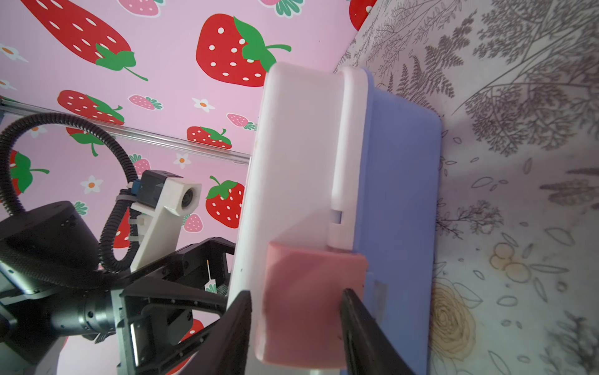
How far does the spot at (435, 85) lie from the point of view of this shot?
The depth is 16.5 centimeters.

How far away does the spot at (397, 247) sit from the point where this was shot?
That's 12.9 centimeters.

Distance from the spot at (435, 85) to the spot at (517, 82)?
Around 5.7 centimeters.

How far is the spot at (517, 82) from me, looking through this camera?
11.3 centimeters.

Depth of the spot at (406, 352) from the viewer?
It's about 12.7 centimeters away.

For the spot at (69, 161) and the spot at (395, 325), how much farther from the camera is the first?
Close to 60.4 centimeters.

